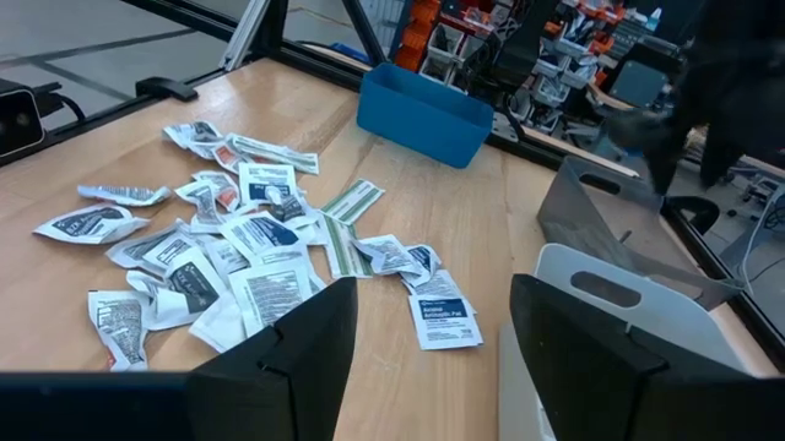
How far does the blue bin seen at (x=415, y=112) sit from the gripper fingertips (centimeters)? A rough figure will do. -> 44 centimeters
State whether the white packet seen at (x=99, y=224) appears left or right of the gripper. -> left
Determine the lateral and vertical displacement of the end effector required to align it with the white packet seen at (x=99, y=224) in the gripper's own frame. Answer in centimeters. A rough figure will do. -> 22 centimeters to the left / 4 centimeters down
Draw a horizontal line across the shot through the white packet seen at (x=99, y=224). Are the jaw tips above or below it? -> below
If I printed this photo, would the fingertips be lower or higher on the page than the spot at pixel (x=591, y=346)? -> higher
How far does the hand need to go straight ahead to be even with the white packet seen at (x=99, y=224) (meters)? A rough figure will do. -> 0.16 meters
